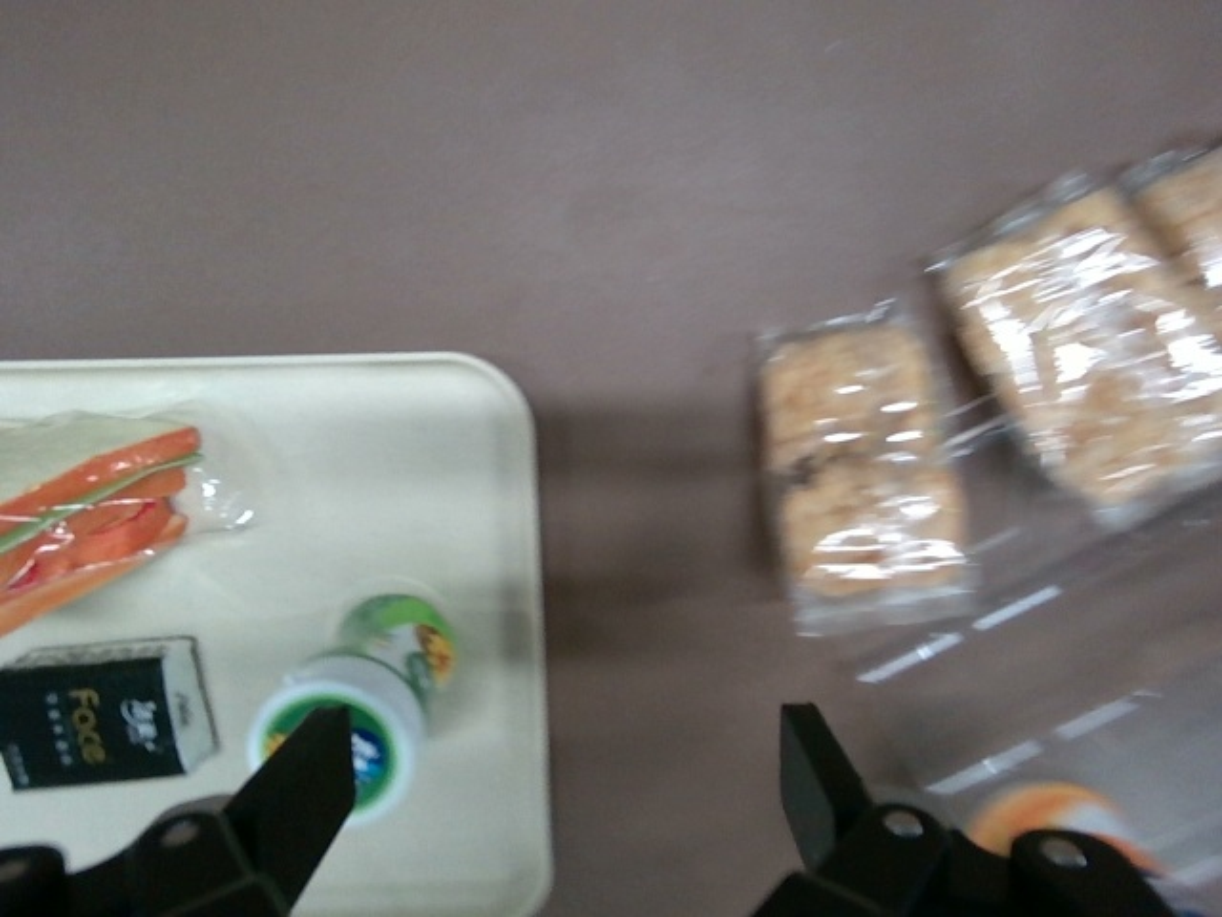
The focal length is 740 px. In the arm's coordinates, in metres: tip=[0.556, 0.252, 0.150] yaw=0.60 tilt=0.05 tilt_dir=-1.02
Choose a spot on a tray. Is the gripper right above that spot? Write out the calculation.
Tray: pixel (287, 440)
Where the gripper would land: (599, 519)
Offset right in the image ~ -0.129 m
Offset up in the image ~ 0.037 m
Image right, in the arm's axes = (cos(yaw), sin(yaw)) = (cos(0.60), sin(0.60)) = (0.825, 0.565)
Image up, in the arm's axes = (-sin(yaw), cos(yaw)) = (-0.565, 0.825)
Move = offset right * image right + offset up * image up = -0.129 * (0.825, 0.565) + 0.037 * (-0.565, 0.825) = (-0.127, -0.042) m
New position = tip + move = (0.556, 0.252) + (-0.127, -0.042) = (0.429, 0.210) m
Distance to move = sqrt((-0.127)**2 + (-0.042)**2) = 0.134 m
Lined up (within 0.02 m)? 0.134 >= 0.02, so no
